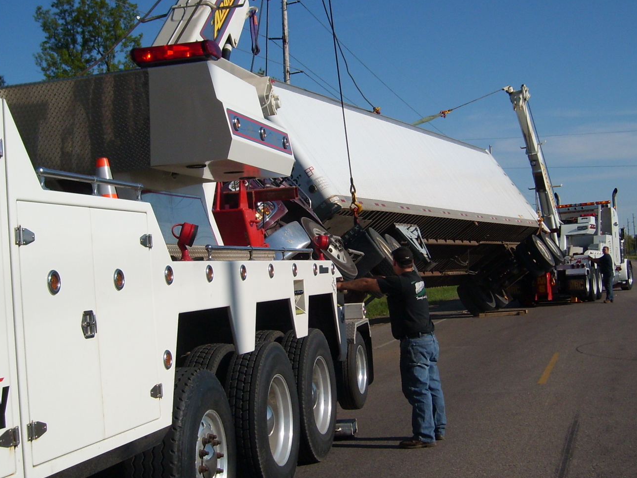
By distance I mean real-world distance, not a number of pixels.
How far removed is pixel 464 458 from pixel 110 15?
575 inches

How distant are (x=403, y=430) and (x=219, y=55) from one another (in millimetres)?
4144

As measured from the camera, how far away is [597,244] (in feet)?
92.2

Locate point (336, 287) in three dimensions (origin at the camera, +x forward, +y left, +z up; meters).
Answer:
(7.63, -0.18, -0.47)

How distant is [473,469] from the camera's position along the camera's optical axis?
6.17 metres

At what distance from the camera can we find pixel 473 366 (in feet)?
38.7

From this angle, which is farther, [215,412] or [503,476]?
[503,476]

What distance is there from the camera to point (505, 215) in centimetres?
1894

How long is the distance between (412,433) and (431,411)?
1.65 ft

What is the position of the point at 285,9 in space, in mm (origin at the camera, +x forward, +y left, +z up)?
(24003, 1004, 7056)

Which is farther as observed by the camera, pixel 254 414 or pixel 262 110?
pixel 262 110

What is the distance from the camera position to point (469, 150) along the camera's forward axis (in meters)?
20.0

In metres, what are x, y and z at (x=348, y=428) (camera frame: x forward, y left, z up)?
(7.42, -0.29, -1.78)

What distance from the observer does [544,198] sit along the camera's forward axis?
2438cm

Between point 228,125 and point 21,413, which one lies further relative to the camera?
point 228,125

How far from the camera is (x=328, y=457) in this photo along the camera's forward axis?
273 inches

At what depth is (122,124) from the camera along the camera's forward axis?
5.68 metres

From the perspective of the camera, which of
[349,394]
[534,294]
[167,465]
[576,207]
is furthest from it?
[576,207]

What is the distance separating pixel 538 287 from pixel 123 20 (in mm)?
14596

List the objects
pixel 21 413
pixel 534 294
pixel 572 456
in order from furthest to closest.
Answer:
pixel 534 294 > pixel 572 456 > pixel 21 413

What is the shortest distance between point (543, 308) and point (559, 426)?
16.8 metres

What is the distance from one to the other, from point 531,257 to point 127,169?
17.8 metres

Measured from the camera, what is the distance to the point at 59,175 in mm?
3544
